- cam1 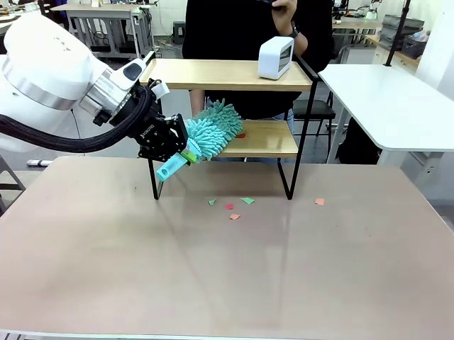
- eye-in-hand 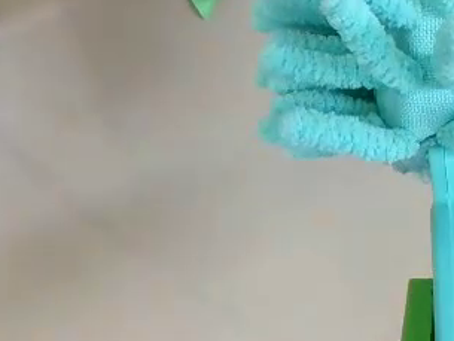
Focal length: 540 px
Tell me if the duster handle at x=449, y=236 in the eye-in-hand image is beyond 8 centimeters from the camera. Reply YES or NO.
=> YES
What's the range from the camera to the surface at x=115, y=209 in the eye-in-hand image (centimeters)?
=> 31.7 centimeters
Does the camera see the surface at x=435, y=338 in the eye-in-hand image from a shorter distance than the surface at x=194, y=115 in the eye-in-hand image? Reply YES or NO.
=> YES
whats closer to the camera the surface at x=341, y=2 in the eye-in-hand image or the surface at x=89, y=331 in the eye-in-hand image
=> the surface at x=341, y=2 in the eye-in-hand image
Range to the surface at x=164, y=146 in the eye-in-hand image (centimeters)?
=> 32.3 centimeters
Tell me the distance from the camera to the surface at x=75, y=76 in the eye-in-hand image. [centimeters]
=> 29.7 centimeters
